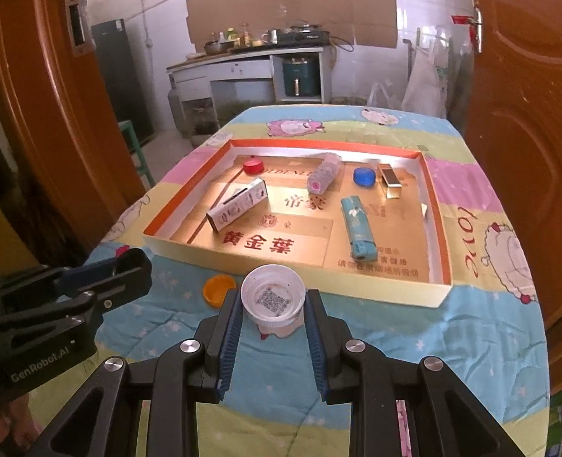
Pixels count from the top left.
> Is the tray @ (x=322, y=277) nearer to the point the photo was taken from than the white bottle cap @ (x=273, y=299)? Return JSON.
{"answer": false}
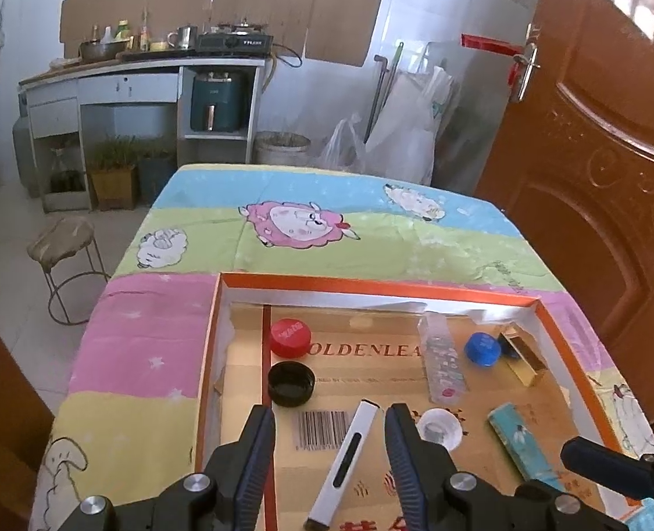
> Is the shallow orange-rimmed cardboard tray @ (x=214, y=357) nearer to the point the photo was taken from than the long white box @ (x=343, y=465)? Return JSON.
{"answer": false}
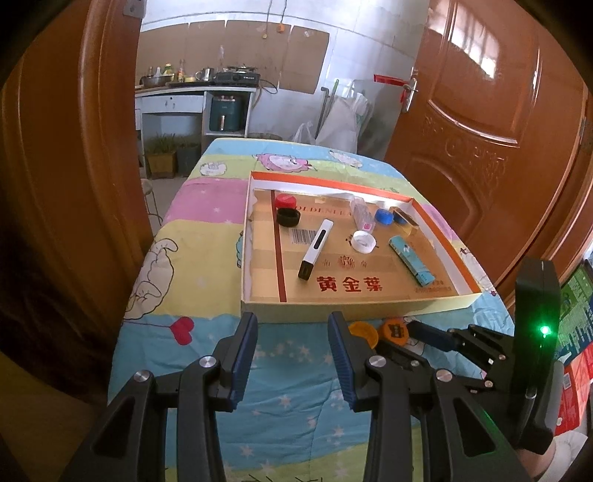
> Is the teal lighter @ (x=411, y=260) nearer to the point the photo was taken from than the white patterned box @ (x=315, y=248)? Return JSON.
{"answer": false}
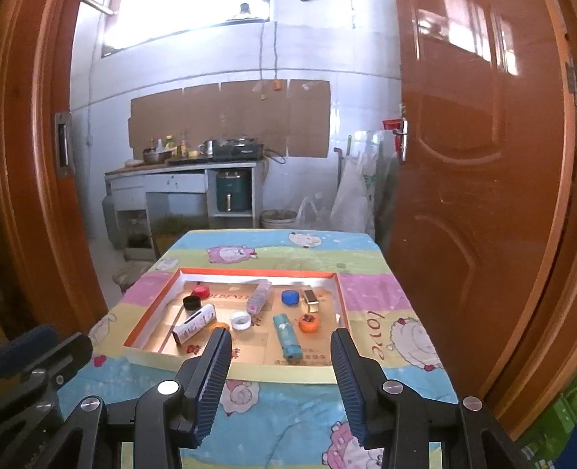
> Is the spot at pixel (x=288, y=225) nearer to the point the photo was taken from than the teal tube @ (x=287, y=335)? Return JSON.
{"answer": false}
